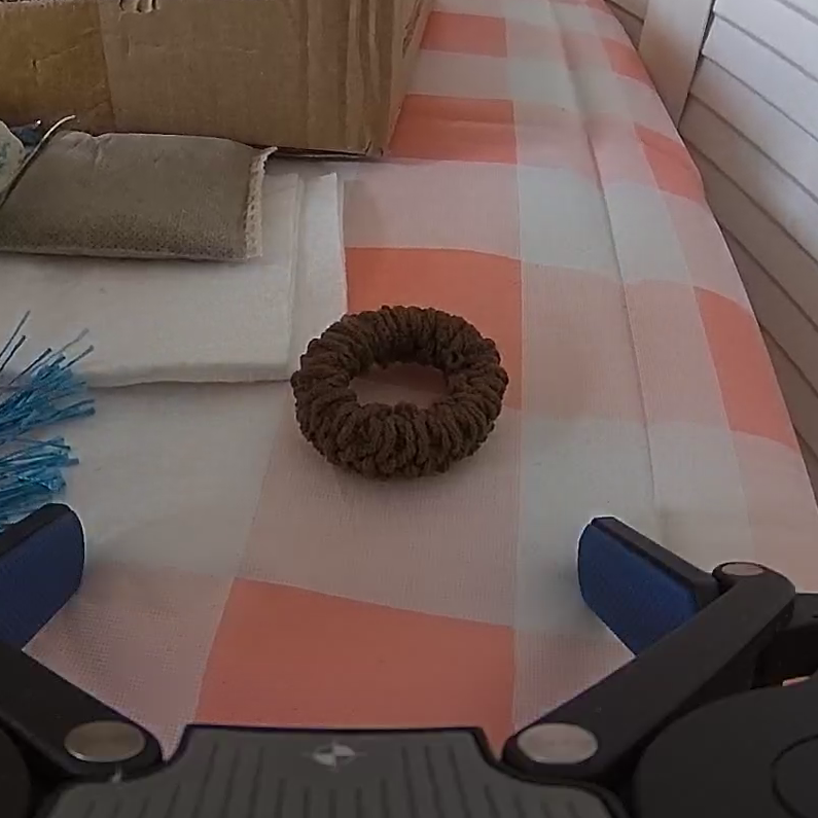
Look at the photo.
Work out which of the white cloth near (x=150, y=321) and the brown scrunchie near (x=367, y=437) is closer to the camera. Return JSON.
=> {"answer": "brown scrunchie"}
